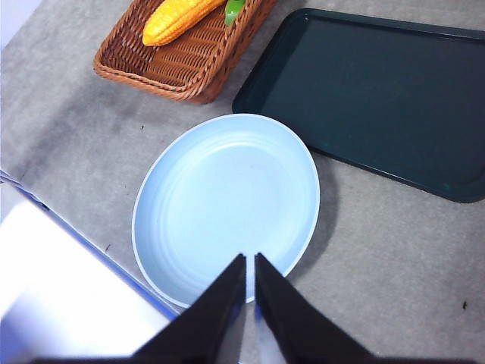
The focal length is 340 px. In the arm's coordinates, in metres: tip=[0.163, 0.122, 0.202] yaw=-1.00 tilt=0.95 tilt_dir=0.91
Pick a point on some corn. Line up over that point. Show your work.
Corn: at (182, 17)
Spot straight below the gripper: (344, 321)
Error right in the picture ≈ -0.151 m
Error up in the picture ≈ 0.369 m
Picture right, in the arm's axes = (cos(yaw), sin(yaw)) = (cos(-1.00), sin(-1.00)) = (0.540, -0.841)
Picture up, in the arm's axes = (-sin(yaw), cos(yaw)) = (0.841, 0.540)
Move = error right × picture right + error up × picture up = -0.151 × (0.540, -0.841) + 0.369 × (0.841, 0.540) = (0.229, 0.326) m
Target = tip + move = (0.163, 0.122) + (0.229, 0.326) = (0.392, 0.448) m
Distance to move = √(0.229² + 0.326²) = 0.398 m
Lined up already (within 0.02 m)? 0.398 ≥ 0.02, so no
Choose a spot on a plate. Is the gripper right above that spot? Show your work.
Plate: at (227, 200)
Spot straight below the gripper: (344, 321)
Error right in the picture ≈ -0.102 m
Error up in the picture ≈ 0.119 m
Picture right, in the arm's axes = (cos(yaw), sin(yaw)) = (cos(-1.00), sin(-1.00)) = (0.540, -0.841)
Picture up, in the arm's axes = (-sin(yaw), cos(yaw)) = (0.841, 0.540)
Move = error right × picture right + error up × picture up = -0.102 × (0.540, -0.841) + 0.119 × (0.841, 0.540) = (0.045, 0.150) m
Target = tip + move = (0.163, 0.122) + (0.045, 0.150) = (0.208, 0.272) m
Distance to move = √(0.045² + 0.150²) = 0.157 m
Lined up (within 0.02 m)? 0.157 ≥ 0.02, so no
